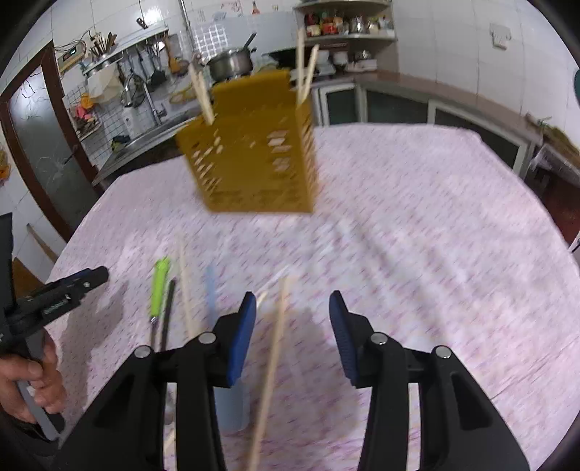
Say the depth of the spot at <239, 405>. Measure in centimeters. 13.4 centimeters.
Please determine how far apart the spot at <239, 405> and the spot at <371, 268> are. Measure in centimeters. 16.8 centimeters.
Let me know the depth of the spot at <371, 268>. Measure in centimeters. 20.1 centimeters.
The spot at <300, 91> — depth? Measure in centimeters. 21.8 centimeters.
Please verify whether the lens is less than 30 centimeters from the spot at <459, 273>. Yes.
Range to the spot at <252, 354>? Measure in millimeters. 165 millimeters.
